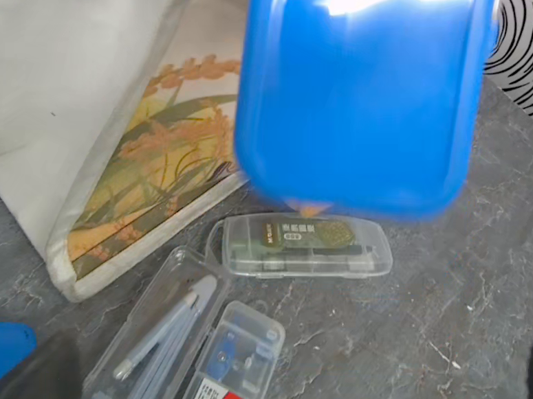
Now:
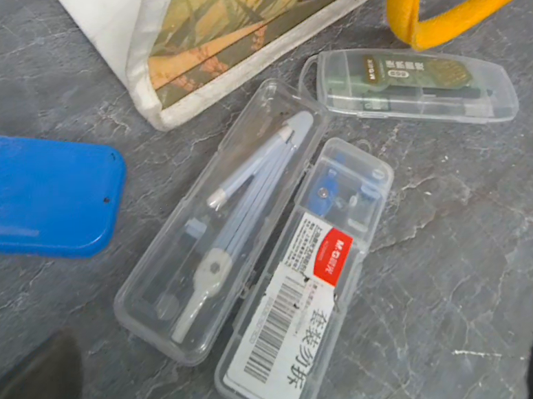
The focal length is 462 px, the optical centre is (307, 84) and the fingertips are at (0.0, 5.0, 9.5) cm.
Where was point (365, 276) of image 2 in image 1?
out of view
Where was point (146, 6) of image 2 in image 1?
[73, 195]
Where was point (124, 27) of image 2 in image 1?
[48, 206]
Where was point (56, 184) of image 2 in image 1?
out of view
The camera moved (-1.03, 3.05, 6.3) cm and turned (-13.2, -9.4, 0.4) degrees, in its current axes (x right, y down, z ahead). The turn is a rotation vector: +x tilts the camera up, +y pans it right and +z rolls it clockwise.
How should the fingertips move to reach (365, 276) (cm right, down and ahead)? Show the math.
Match in image 1: out of view, so can't triangulate
Depth by eye ≈ 23.5 cm
Right of the camera ≈ 3.0 cm
Down from the camera ≈ 9.1 cm
From the fingertips = (right, down, depth) - fingertips = (3.0, 9.1, 23.5) - (0.0, 5.0, 9.5) = (3.0, 4.1, 14.0) cm
Would closing now pinch that exact spot? no
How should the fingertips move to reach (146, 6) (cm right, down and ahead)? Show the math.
Match in image 1: (73, 195)
Lens distortion: small, but non-square pixels can throw off triangulation
Depth by eye ≈ 21.5 cm
Right of the camera ≈ -7.5 cm
Down from the camera ≈ -3.4 cm
From the fingertips = (right, down, depth) - fingertips = (-7.5, -3.4, 21.5) - (0.0, 5.0, 9.5) = (-7.5, -8.4, 12.0) cm
Would closing now pinch that exact spot? no
